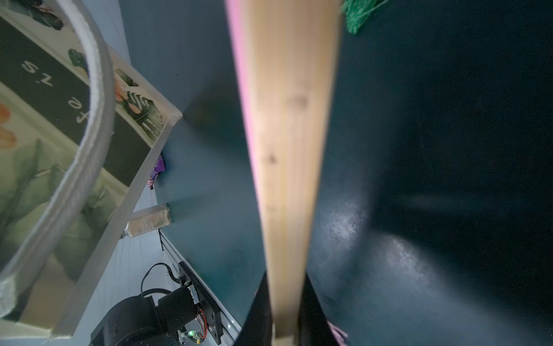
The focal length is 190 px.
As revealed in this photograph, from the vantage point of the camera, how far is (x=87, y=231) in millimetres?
167

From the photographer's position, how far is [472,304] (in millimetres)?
85

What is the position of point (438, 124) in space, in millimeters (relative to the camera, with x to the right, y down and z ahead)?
(70, -19, 84)

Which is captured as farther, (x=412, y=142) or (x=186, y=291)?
(x=186, y=291)

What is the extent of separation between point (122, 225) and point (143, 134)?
4.20 inches

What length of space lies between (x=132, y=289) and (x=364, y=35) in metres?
0.821

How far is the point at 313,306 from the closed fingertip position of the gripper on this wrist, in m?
0.029

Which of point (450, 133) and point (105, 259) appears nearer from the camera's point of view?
point (450, 133)

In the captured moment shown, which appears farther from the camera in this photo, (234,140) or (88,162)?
(234,140)

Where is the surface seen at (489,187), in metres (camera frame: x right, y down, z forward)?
(0.083, 0.006, 0.076)

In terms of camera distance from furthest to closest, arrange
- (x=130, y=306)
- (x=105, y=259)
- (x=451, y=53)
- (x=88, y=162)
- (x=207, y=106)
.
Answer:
1. (x=130, y=306)
2. (x=207, y=106)
3. (x=105, y=259)
4. (x=88, y=162)
5. (x=451, y=53)

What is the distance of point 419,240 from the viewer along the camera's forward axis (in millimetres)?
96

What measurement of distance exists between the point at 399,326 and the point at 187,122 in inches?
12.40

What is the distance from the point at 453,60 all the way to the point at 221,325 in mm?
419

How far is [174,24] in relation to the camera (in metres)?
0.271

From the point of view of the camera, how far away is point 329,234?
0.440ft

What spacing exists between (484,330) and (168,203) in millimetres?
507

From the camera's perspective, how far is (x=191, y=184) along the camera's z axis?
0.320m

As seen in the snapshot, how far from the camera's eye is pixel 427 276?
0.095 meters

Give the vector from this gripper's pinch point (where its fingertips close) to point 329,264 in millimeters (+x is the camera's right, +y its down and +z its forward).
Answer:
(36, 12, 43)

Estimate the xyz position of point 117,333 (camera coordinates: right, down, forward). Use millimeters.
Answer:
(-250, 235, 300)

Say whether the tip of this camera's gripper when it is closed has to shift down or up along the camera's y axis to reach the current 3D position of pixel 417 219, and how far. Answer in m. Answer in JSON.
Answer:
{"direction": "up", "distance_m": 0.028}

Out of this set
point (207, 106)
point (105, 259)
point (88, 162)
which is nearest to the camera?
point (88, 162)

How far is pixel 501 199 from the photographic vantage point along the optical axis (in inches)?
2.92

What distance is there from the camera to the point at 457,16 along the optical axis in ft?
0.246

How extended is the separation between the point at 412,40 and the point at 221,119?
0.585 feet

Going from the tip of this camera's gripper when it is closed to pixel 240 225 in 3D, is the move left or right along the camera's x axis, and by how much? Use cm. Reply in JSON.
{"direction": "left", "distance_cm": 4.4}
